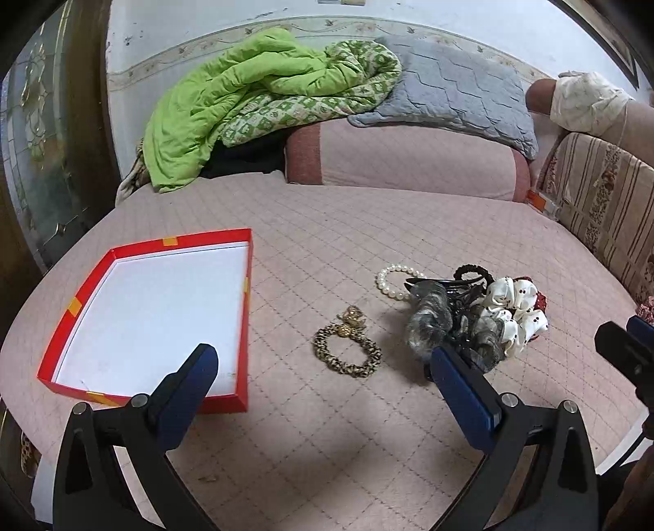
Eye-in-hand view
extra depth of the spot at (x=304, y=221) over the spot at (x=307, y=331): 19.7 centimeters
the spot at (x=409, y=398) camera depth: 19.2 centimeters
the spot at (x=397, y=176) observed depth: 63.6 centimeters
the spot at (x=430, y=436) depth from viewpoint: 16.0 centimeters
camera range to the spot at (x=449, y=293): 26.0 centimeters
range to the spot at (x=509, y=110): 53.0 centimeters
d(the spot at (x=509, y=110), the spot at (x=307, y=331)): 91.1 centimeters
